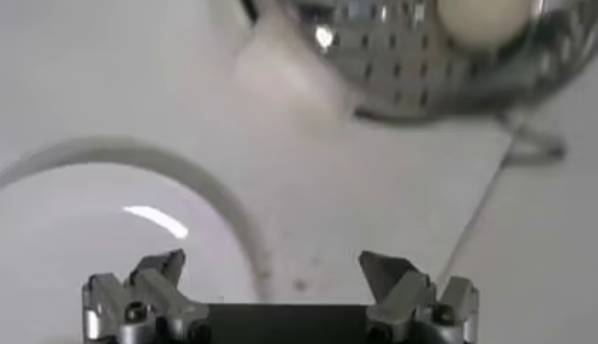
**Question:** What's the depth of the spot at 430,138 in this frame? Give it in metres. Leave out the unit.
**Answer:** 0.570

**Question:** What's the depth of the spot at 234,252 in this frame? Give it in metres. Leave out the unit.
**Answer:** 0.488

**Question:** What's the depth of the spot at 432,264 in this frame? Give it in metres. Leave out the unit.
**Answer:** 0.586

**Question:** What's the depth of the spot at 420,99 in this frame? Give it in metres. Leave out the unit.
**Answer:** 0.393

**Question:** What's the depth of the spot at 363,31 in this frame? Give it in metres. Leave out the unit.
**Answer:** 0.375

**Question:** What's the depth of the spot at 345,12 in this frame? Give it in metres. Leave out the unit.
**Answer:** 0.368

